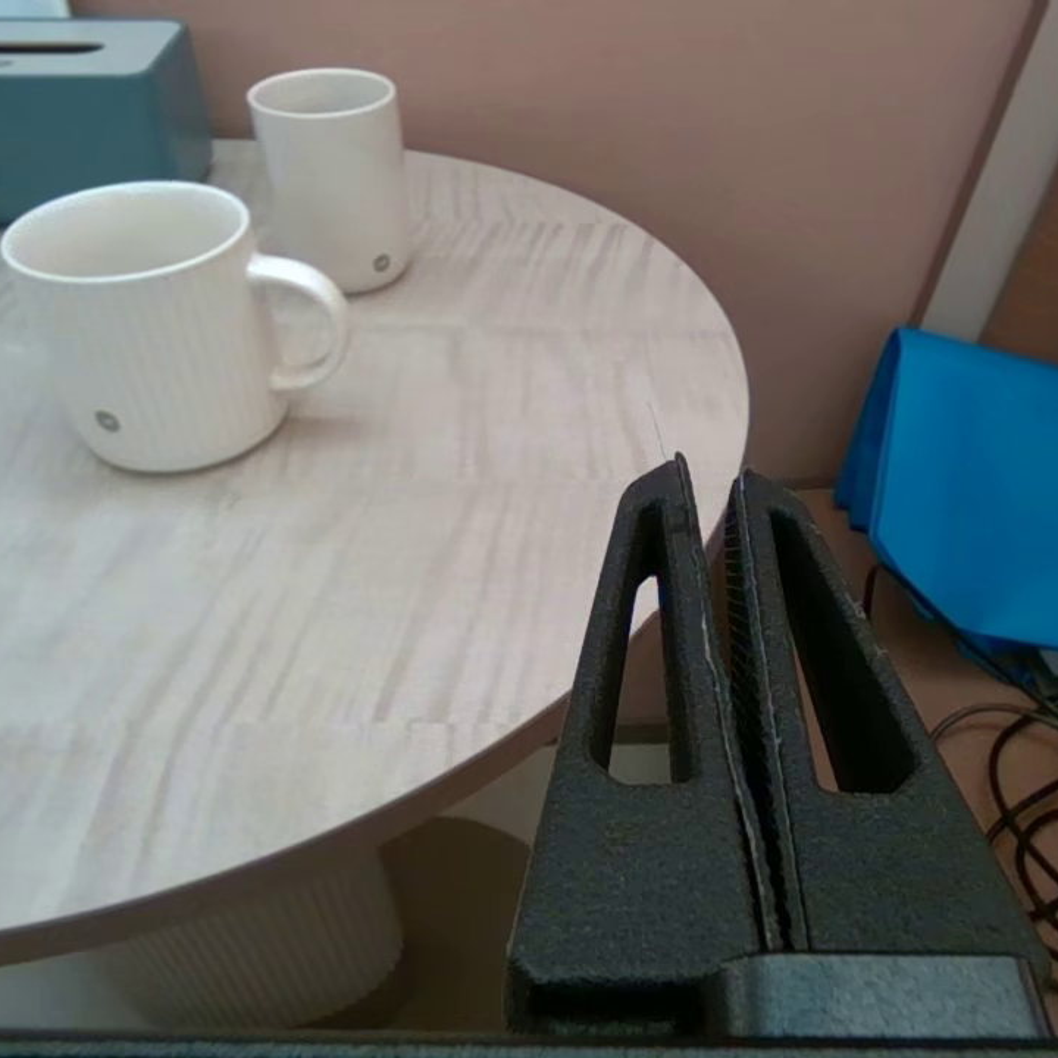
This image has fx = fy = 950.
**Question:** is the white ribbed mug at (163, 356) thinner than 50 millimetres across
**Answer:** no

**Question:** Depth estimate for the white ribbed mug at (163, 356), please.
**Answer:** 377 millimetres

